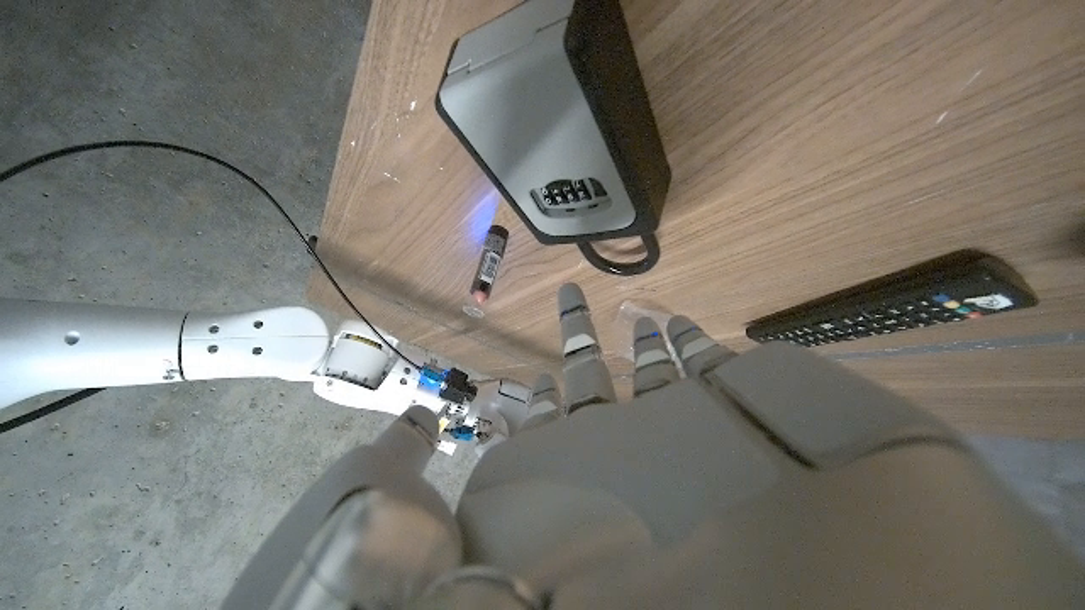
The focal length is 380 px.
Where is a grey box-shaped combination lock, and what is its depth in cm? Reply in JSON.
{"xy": [545, 109], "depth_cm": 17.2}
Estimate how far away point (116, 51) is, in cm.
63.5
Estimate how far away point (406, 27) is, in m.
0.20
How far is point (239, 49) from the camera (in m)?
0.74
